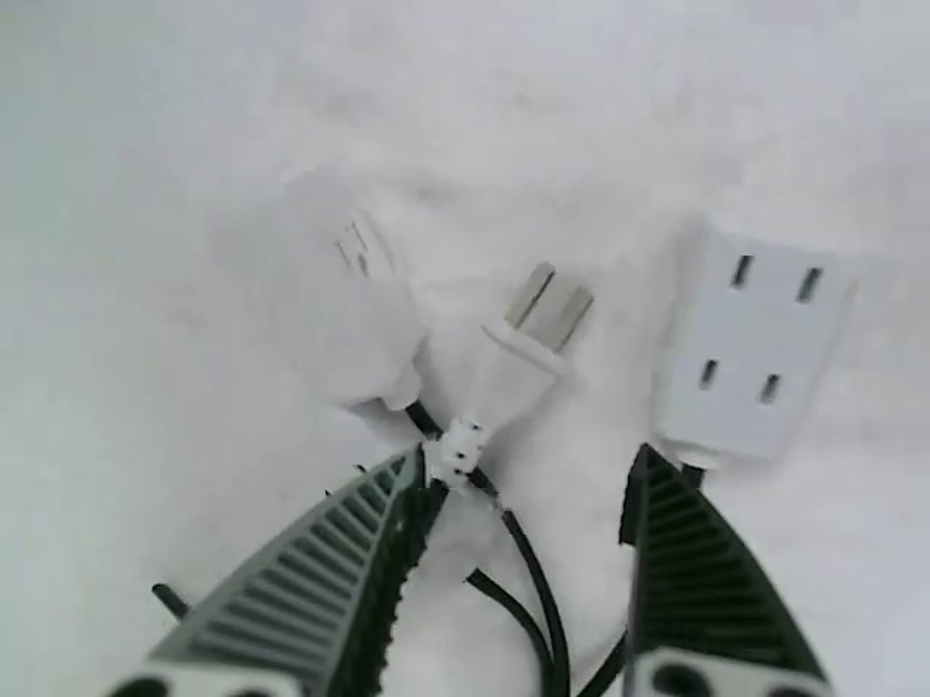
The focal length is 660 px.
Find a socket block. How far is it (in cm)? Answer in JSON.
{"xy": [749, 349], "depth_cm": 13.1}
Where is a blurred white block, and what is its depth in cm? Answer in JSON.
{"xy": [334, 296], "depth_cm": 15.6}
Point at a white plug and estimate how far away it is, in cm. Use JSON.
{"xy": [523, 340], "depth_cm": 15.1}
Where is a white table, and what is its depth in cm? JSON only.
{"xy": [175, 145], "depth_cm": 15.3}
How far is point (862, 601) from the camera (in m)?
0.164
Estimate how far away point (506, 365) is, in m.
0.154
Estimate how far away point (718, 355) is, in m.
0.133
